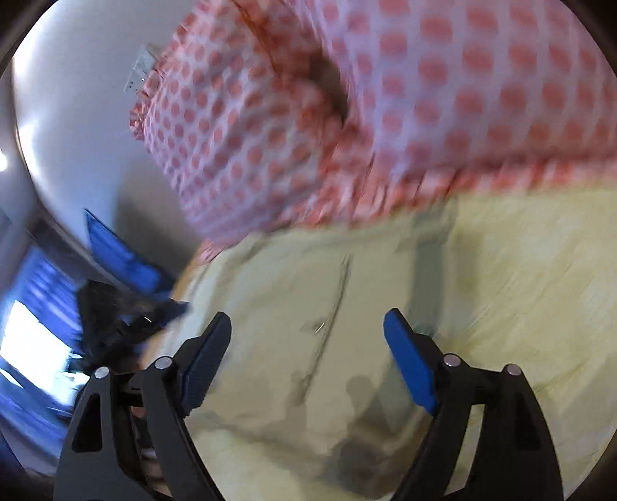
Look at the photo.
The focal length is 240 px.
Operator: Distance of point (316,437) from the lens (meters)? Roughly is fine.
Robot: 0.15
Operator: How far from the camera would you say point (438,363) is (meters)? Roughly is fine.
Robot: 0.07
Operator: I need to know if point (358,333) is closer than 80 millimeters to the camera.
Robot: no
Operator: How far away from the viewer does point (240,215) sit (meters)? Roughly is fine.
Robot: 0.41
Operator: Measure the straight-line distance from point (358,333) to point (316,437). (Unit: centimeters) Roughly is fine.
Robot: 10
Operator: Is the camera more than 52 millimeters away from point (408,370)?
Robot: yes
